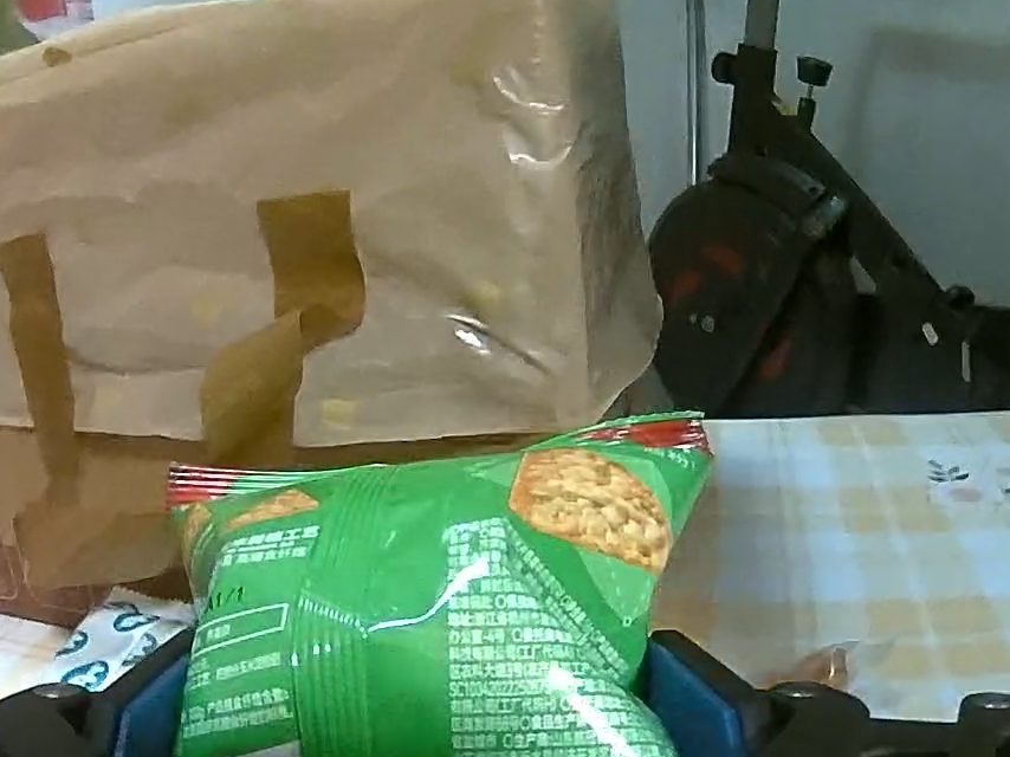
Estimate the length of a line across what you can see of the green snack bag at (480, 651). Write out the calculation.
Physical size ≈ 6.0 cm
Edge pixels: (194, 645), (645, 655)
Size in pixels = √((645 - 194)² + (655 - 645)²) = 451 px
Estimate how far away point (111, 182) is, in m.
0.250
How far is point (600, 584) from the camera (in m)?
0.114
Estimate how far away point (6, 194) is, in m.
0.266
